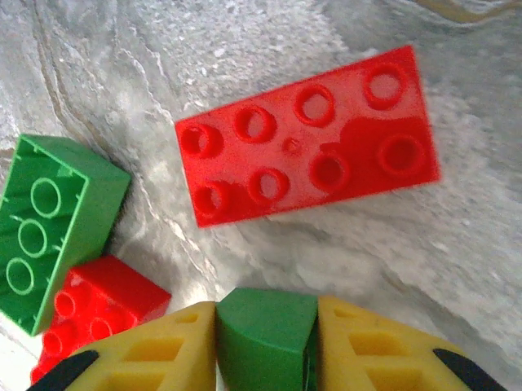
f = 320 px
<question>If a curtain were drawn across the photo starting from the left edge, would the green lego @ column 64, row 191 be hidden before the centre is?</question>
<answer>Yes</answer>
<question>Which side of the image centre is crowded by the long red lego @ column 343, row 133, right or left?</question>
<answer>Right</answer>
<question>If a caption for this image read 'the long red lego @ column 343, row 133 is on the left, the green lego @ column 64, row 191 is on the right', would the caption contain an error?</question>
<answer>Yes</answer>
